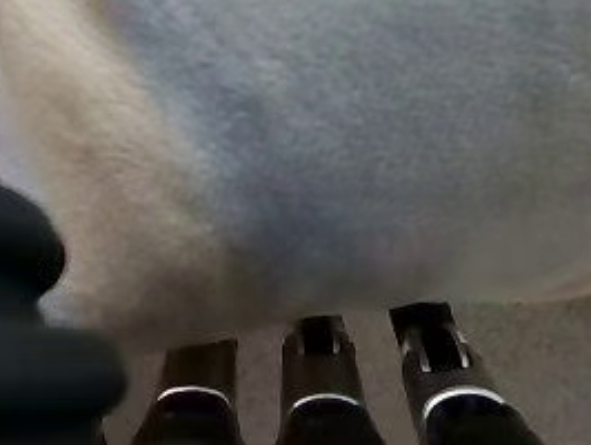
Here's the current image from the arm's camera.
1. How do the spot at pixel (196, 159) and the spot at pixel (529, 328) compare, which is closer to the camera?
The spot at pixel (196, 159).
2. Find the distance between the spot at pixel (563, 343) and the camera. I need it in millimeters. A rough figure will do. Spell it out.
Three hundred ninety millimetres.
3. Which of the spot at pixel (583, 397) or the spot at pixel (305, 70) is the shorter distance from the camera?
The spot at pixel (305, 70).
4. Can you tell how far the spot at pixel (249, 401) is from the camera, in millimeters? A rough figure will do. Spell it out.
Four hundred eighty-eight millimetres.
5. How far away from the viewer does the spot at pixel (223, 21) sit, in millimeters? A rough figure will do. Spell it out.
Eighty-four millimetres.
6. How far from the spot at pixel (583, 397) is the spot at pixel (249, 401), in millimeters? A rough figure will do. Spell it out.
Two hundred four millimetres.
